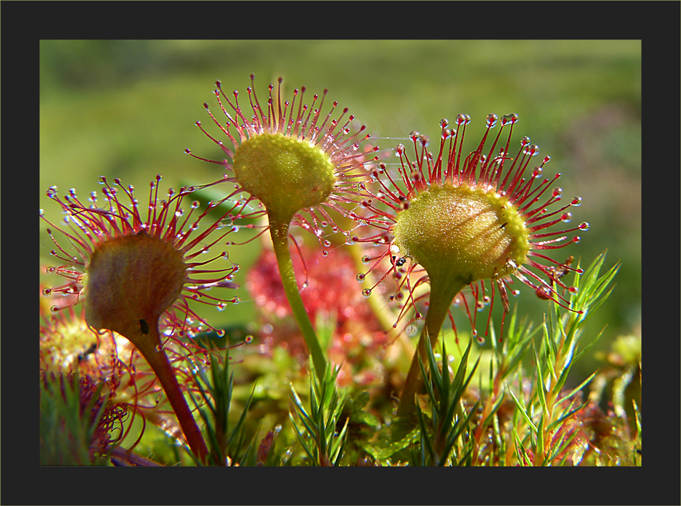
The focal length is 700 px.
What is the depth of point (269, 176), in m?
0.054
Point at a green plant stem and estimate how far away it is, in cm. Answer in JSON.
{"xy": [295, 293], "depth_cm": 5.8}
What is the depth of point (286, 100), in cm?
5.8
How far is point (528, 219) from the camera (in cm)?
5.4
